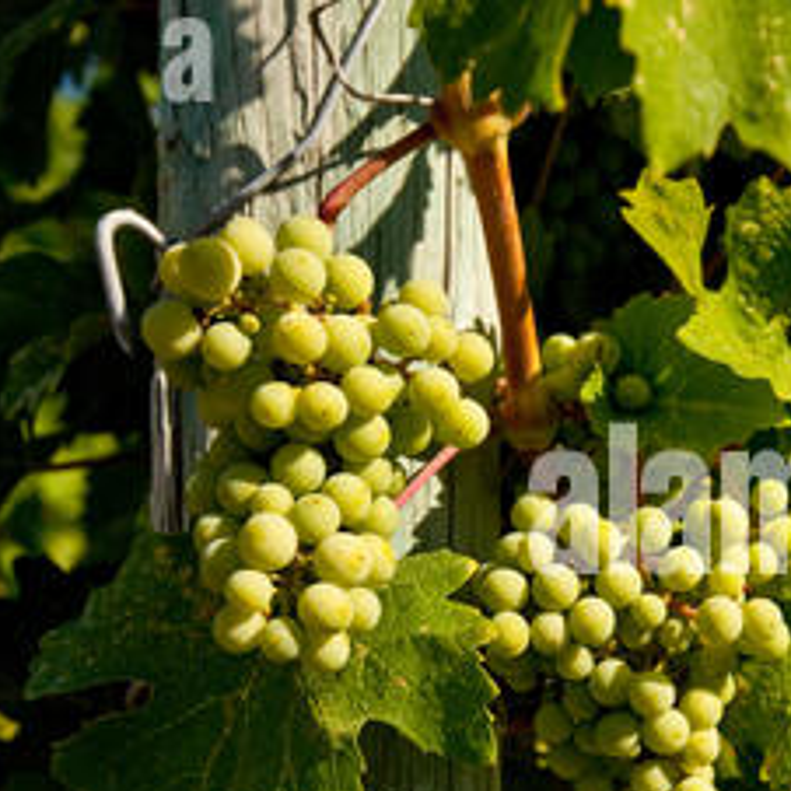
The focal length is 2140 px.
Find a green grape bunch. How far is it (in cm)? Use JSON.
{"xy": [306, 425], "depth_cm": 63.0}
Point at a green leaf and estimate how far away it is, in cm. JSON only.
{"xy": [243, 740], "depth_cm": 64.0}
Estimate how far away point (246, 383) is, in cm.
63.5
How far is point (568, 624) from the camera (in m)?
0.679
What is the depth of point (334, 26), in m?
0.675
